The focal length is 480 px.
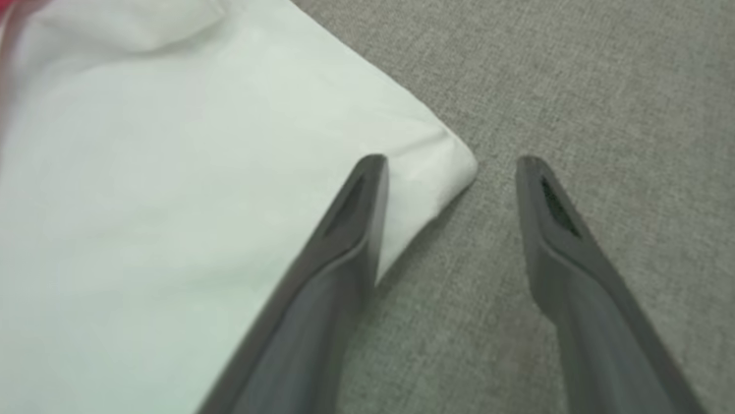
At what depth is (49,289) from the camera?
0.126 m

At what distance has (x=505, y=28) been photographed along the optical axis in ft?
0.508

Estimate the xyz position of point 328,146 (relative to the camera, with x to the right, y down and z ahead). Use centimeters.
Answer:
(-1.1, -1.7, 13.4)

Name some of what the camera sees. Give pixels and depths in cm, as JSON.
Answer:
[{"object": "white sleeve", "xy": [202, 202], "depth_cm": 13.1}]

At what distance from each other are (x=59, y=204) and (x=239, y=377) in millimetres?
94

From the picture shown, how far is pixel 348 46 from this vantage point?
0.154 metres

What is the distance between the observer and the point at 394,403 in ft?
0.346

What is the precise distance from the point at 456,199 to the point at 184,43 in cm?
9.8

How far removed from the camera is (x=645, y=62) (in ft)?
0.477

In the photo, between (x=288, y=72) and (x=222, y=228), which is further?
(x=288, y=72)

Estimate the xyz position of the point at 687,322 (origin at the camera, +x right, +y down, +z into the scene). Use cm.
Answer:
(7.7, 2.9, 11.0)

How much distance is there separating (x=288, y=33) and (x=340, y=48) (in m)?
0.018

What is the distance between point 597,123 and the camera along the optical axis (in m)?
0.135

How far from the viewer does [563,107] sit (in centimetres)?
13.8

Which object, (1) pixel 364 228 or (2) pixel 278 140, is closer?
(1) pixel 364 228

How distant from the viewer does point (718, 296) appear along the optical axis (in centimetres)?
11.3

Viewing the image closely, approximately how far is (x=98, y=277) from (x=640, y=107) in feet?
0.512
